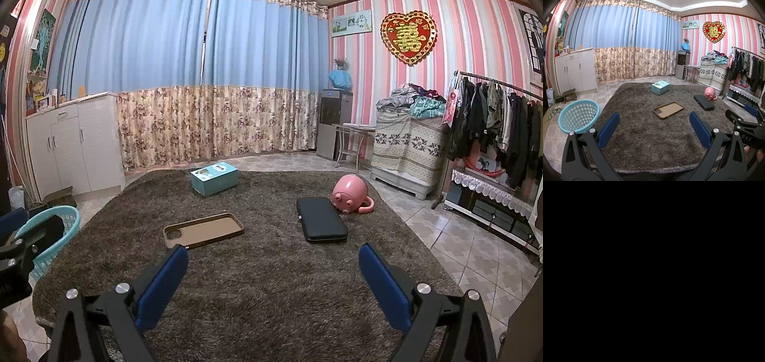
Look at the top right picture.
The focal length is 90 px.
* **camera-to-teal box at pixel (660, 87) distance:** 0.509m
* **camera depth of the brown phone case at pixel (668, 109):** 0.386m
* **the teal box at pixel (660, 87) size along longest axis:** 0.128m
